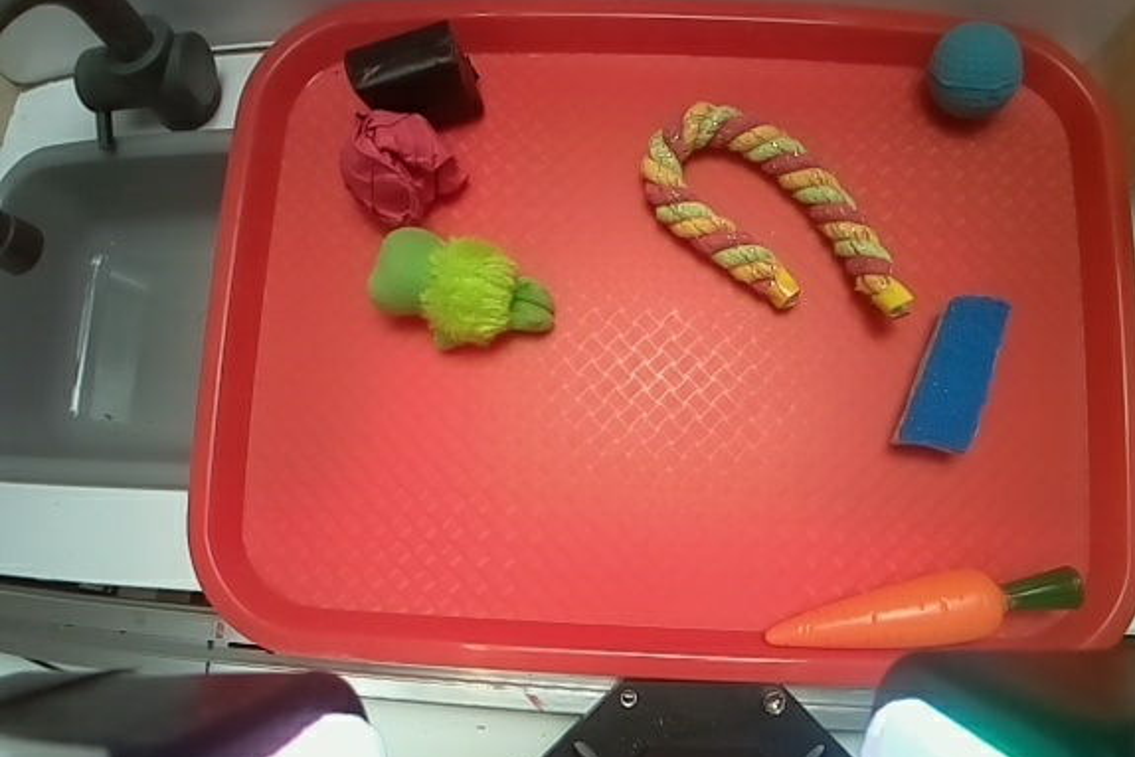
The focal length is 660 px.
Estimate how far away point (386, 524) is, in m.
0.290
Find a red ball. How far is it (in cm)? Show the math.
Pixel: (398, 165)
Opposite edges: (352, 195), (434, 130)
Span in pixels = √((434 - 352)² + (195 - 130)²) = 105 px
Actual span ≈ 4.6 cm
Depth = focal length · actual span / span in pixels = 660 · 4.6 / 105 = 28.9 cm
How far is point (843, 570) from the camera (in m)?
0.278
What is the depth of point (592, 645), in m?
0.271
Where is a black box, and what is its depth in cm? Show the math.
Pixel: (416, 72)
Opposite edges: (363, 100), (471, 66)
Span in pixels = √((471 - 363)² + (100 - 66)²) = 113 px
Actual span ≈ 4.9 cm
Depth = focal length · actual span / span in pixels = 660 · 4.9 / 113 = 28.6 cm
